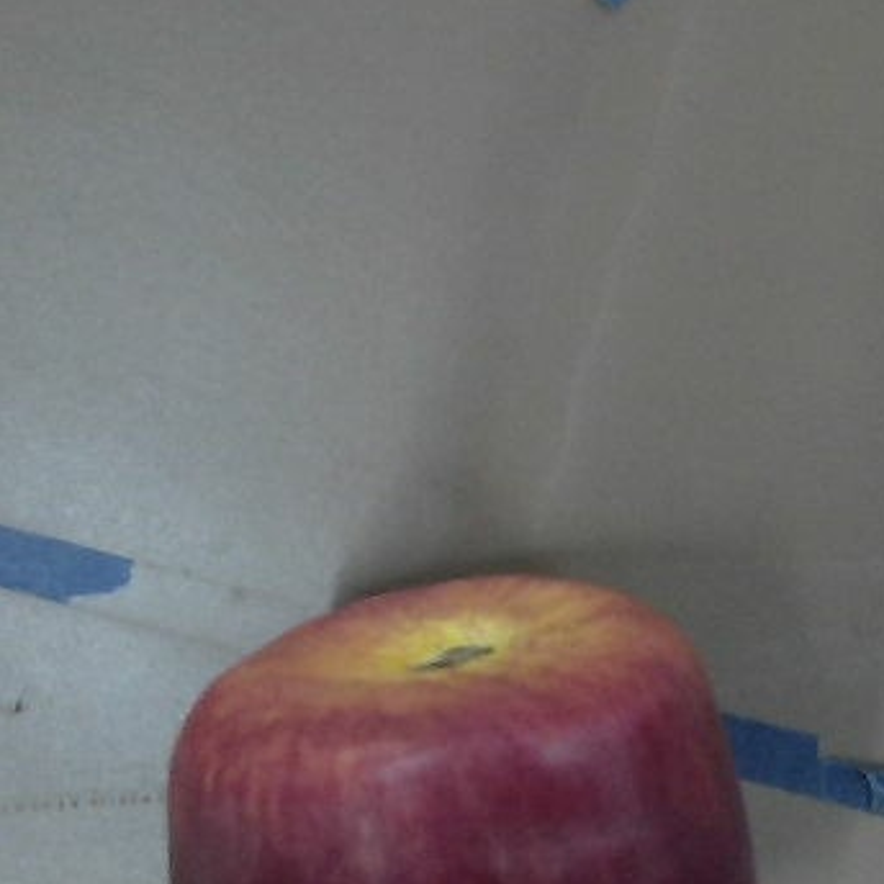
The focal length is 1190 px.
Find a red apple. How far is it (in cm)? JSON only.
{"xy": [466, 869], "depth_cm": 12.1}
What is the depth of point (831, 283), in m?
0.168
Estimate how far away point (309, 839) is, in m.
0.125
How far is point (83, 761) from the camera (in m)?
0.194
